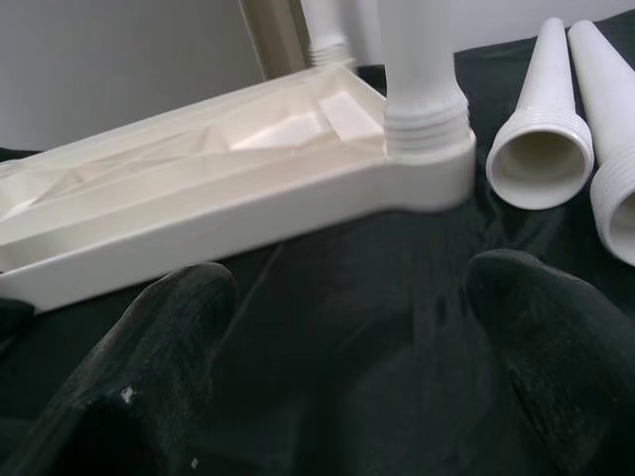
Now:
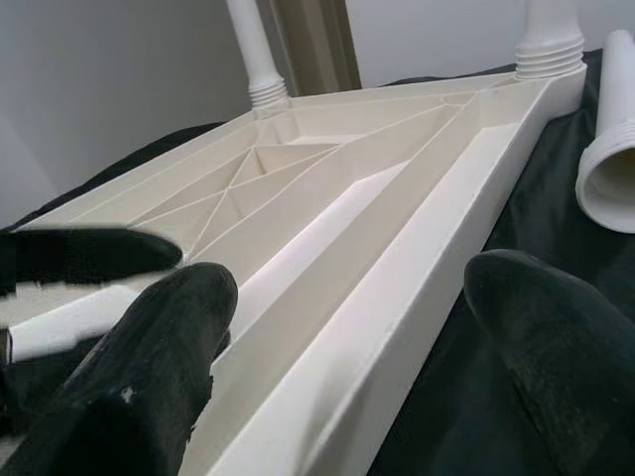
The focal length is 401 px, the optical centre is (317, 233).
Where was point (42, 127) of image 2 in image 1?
out of view
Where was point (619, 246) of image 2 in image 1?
[528, 219]
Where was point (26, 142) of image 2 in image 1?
out of view
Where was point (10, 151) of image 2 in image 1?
out of view
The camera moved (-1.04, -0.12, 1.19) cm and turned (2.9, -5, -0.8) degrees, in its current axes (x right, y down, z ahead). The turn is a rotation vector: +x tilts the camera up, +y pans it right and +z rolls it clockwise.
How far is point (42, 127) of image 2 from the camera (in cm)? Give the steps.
In image 1: out of view, so can't triangulate
Estimated depth ≈ 85.8 cm
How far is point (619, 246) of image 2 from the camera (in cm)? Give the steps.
In image 1: (528, 219)
Lens distortion: small
Corrected for the turn = (528, 219) rotated by (-2.9, 5, 0.8) degrees = (575, 242)
Disparity in x = 575 - 619 = -44 px
Pixels from centre = 575 - 317 = 258 px
Depth = (focal length * move right - pixels from centre * move ahead) / disparity = (401 * (-1.04) - 258 * 1.19) / (-44) = (-417.04 - 307.02) / (-44) = -724.06 / (-44) = 16.5 cm
